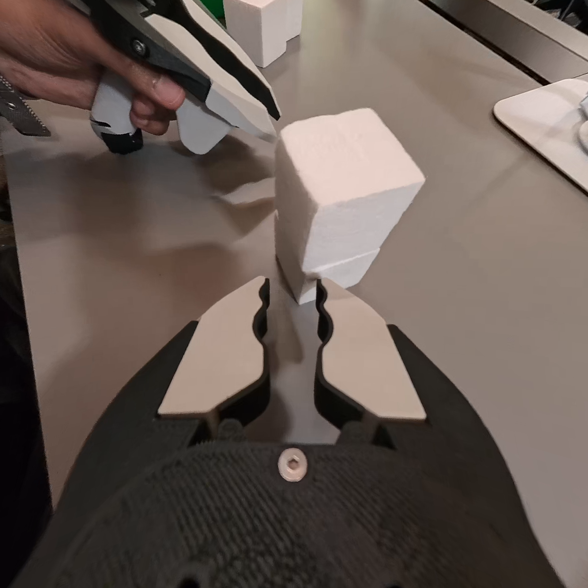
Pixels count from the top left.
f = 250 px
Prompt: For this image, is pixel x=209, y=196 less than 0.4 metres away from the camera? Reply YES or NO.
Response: YES

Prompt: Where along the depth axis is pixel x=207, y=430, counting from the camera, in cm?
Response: 6.4 centimetres

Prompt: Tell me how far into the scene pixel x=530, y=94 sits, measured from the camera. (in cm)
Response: 29.4 centimetres

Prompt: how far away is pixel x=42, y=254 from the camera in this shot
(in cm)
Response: 18.3 centimetres

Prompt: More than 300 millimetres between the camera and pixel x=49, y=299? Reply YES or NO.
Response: NO

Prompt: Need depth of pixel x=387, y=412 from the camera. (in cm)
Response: 6.5 centimetres

